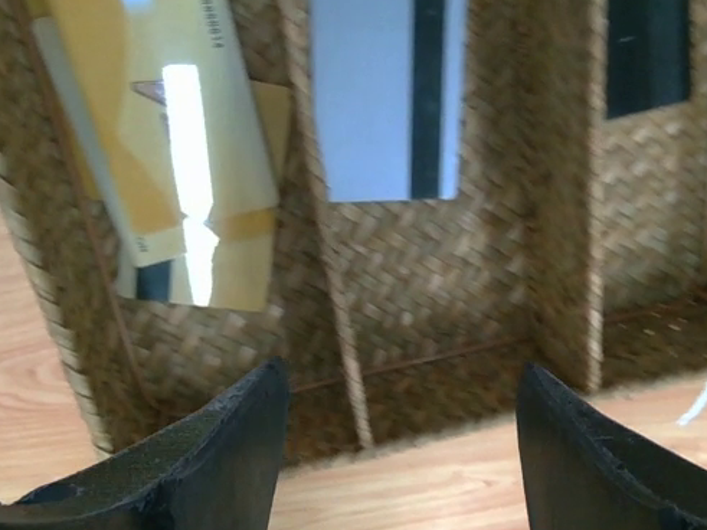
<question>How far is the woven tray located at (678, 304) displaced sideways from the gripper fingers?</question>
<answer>Roughly 124 mm to the right for the woven tray.</answer>
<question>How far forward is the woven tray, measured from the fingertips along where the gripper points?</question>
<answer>98 mm from the fingertips.</answer>
